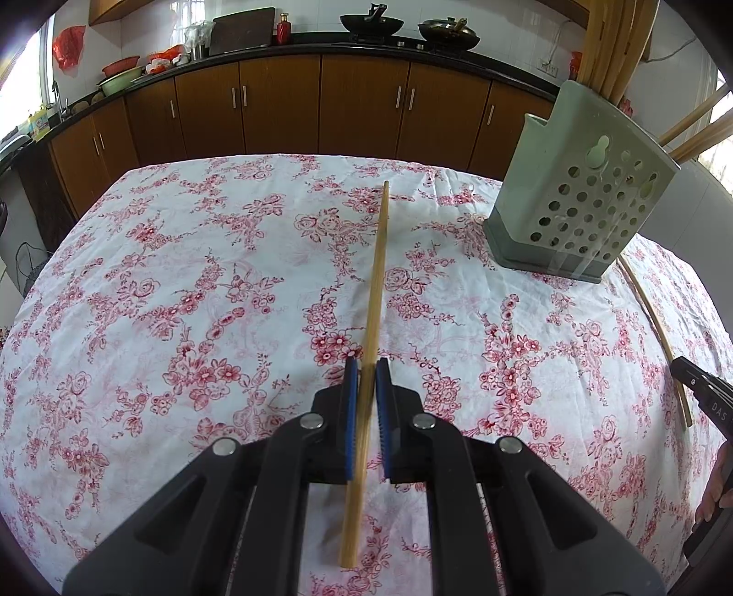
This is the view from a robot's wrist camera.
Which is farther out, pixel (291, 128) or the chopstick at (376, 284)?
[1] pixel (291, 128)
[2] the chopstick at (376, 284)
[1]
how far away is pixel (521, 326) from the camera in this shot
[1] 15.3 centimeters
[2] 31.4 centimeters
[1]
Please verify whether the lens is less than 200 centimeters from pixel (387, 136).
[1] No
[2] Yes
[2]
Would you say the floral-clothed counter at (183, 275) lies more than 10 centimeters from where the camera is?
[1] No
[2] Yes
[2]
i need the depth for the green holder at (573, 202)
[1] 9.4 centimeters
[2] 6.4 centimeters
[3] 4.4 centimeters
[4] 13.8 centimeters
[4]
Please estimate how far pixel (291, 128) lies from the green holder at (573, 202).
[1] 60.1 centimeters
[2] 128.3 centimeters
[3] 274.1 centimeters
[2]
